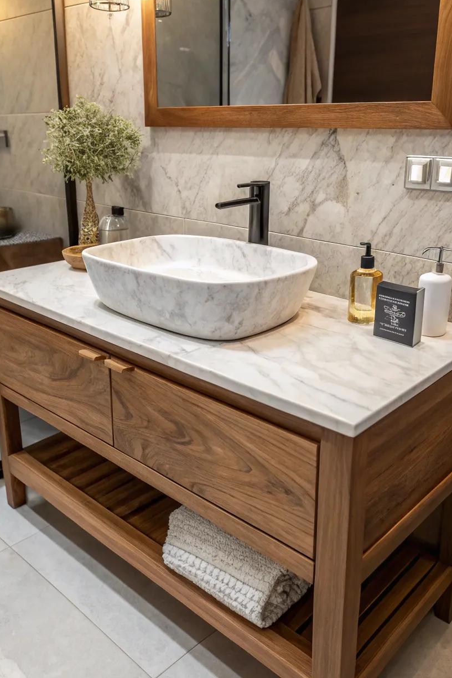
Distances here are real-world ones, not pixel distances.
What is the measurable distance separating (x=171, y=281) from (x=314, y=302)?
1.60ft

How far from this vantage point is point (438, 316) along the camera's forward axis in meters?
1.35

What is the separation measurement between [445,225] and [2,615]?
5.03 feet

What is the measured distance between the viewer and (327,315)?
1518 mm

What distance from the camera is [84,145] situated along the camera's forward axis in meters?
1.87

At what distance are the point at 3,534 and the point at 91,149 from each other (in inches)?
49.6

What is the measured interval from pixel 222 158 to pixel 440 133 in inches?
27.0

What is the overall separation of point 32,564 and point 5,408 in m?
0.49

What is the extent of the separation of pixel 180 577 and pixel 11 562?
0.68 metres

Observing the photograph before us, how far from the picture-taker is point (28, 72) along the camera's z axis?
223 cm

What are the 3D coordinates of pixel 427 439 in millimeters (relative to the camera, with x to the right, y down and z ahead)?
(418, 209, 1296)

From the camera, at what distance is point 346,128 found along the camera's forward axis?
4.97 feet

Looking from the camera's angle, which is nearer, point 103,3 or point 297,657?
point 297,657

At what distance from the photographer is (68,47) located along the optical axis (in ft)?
7.49

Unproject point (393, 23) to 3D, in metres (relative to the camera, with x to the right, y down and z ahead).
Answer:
(0.37, -0.70, 1.36)

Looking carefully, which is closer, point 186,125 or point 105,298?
point 105,298

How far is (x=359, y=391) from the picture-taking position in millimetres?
1110

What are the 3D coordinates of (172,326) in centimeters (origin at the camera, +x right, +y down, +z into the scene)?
(-12, -3, 137)

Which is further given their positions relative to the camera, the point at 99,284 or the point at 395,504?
the point at 99,284

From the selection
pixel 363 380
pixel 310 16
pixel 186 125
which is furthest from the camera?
pixel 186 125

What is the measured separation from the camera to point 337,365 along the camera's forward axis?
1221mm

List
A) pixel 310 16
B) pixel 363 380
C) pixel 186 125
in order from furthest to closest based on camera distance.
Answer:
pixel 186 125, pixel 310 16, pixel 363 380

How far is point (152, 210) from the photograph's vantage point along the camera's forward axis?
2129mm
